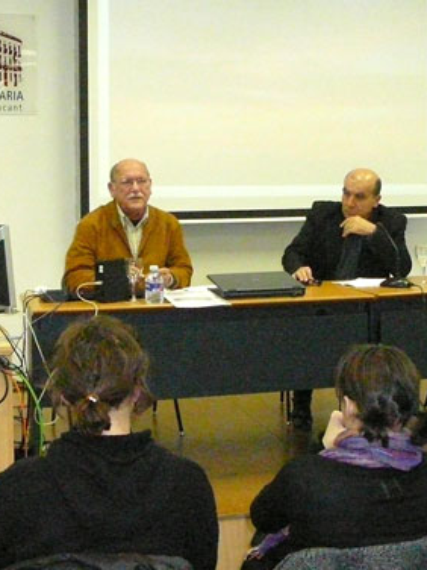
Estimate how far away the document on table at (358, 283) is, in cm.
427.3
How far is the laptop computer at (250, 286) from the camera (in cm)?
380.7
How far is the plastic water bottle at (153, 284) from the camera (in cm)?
368.4
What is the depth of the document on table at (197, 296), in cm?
377.8
